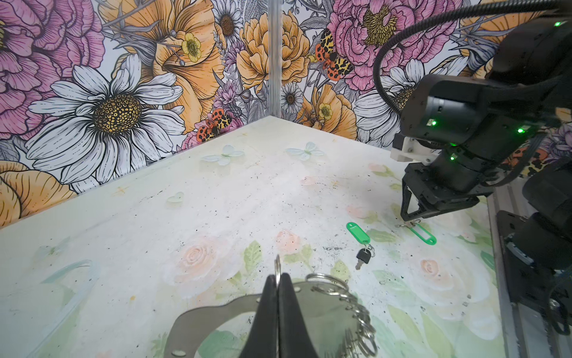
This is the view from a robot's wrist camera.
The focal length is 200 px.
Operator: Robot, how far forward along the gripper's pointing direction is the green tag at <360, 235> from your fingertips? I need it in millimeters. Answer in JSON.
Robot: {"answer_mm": 210}
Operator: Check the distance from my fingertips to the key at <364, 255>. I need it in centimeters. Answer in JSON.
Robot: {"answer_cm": 27.6}
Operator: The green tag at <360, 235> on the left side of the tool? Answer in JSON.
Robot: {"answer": false}
